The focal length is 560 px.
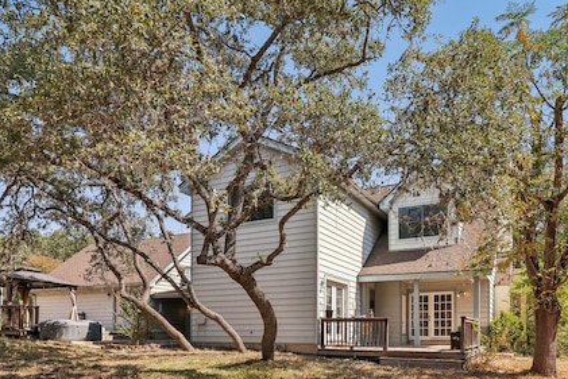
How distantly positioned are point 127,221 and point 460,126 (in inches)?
351

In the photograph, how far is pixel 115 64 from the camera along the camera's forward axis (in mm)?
7166

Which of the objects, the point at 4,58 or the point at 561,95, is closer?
the point at 4,58

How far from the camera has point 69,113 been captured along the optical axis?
7620 millimetres

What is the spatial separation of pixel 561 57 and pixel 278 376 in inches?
340

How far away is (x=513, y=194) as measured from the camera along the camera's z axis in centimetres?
1008

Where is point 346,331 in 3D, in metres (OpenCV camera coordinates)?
(1.73, 3.94, 15.58)

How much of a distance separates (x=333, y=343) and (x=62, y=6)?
37.0 feet

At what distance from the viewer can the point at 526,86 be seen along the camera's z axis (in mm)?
11362

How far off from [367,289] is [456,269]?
373cm

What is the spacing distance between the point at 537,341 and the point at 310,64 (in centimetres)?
805

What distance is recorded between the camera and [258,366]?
40.0 feet

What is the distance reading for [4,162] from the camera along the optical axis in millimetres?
8437

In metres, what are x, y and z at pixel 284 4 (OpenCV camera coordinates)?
(0.01, -2.94, 8.96)

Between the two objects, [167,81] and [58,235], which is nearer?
[167,81]

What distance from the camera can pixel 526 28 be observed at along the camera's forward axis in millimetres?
11791

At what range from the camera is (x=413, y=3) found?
887 centimetres

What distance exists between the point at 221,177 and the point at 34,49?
379 inches

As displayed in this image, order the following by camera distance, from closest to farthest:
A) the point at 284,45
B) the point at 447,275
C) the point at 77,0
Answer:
the point at 77,0
the point at 284,45
the point at 447,275

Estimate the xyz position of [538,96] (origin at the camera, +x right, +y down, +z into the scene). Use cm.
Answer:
(548, -200, 1185)

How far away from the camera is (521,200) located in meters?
11.3

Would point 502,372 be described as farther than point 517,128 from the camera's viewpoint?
Yes

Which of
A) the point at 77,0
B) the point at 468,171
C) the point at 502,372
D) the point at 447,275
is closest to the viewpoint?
the point at 77,0
